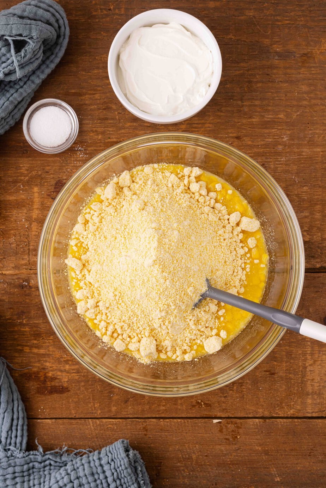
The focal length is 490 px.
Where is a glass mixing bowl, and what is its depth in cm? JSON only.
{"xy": [256, 327], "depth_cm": 49.5}
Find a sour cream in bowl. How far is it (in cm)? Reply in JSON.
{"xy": [164, 65], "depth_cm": 48.2}
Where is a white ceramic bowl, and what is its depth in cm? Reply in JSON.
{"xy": [149, 22], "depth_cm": 48.6}
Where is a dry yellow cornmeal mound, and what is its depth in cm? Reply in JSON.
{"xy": [159, 262], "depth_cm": 43.6}
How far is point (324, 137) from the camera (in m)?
0.515
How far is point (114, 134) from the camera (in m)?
0.513
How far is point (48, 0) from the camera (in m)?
0.488
